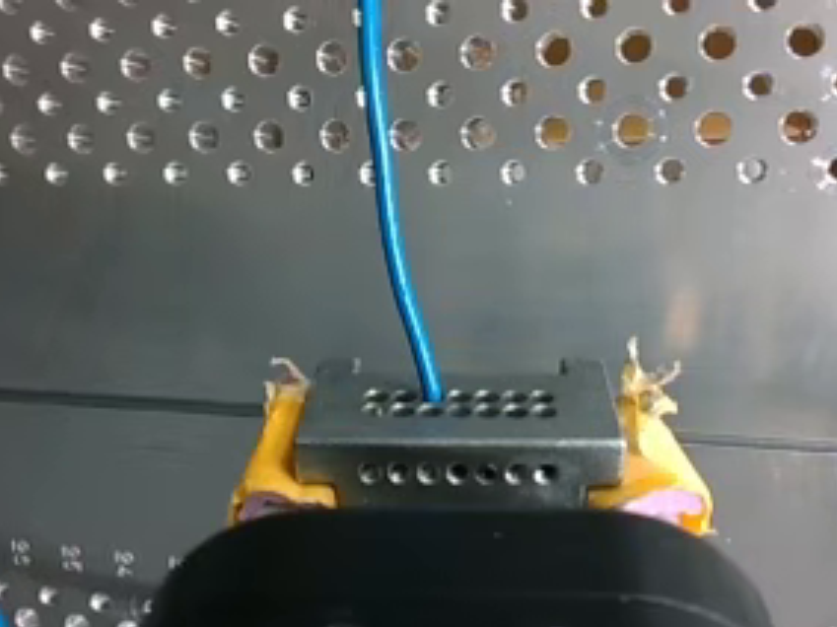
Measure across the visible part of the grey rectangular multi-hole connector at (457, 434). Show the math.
Physical size ≈ 4.1 cm
Edges: (300, 434), (619, 434)
Apparent size = 619 − 300 = 319 px
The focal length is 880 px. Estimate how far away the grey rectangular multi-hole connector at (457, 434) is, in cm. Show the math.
Depth = focal length × physical size ÷ apparent size = 880 × 4.1 ÷ 319 = 11.3 cm
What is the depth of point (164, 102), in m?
0.256
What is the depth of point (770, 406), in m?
0.232
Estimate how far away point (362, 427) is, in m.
0.115
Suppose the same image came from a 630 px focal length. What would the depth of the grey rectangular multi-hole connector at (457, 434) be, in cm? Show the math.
Depth = focal length × physical size ÷ apparent size = 630 × 4.1 ÷ 319 = 8.1 cm
